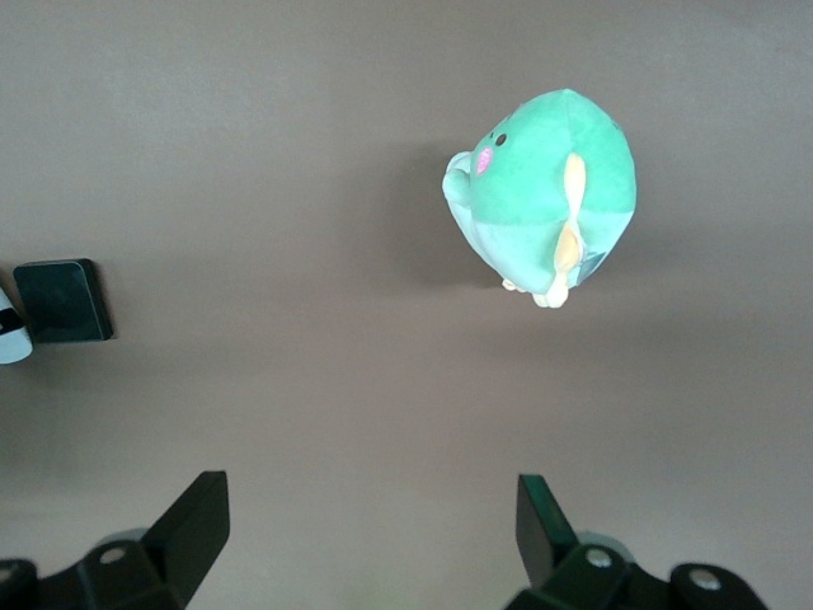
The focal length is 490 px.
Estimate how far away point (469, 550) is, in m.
0.59
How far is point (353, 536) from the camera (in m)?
0.58
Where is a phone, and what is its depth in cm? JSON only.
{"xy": [64, 301], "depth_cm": 48.7}
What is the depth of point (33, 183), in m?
0.46
